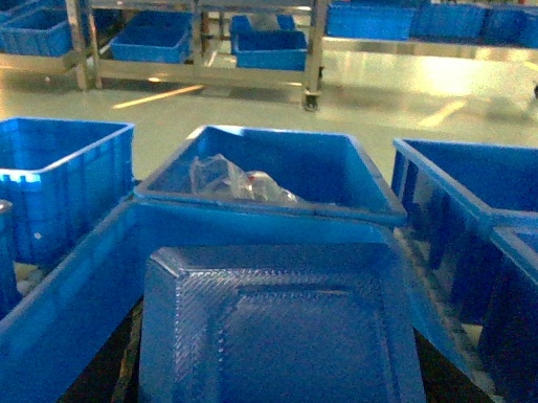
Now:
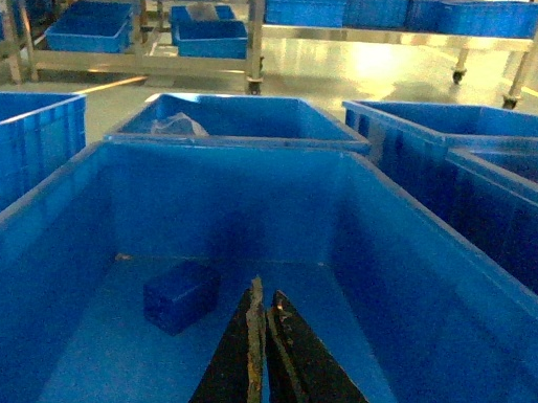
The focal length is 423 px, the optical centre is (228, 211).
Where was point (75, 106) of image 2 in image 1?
[123, 137]
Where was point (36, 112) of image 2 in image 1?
[80, 152]
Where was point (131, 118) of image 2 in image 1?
[169, 163]
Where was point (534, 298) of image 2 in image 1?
out of view
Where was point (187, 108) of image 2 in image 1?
[231, 141]
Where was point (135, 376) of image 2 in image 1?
out of view
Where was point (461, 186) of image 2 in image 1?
[504, 273]
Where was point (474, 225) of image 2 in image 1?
[516, 320]
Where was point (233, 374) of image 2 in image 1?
on the gripper
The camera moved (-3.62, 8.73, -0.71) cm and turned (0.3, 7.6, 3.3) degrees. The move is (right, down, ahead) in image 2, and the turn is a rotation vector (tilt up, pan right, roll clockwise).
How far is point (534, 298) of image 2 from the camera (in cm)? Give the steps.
Same point in image 1: out of view, so can't triangulate
Depth: about 22.1 cm
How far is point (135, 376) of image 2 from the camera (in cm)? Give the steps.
Same point in image 1: out of view, so can't triangulate
Depth: about 38.1 cm
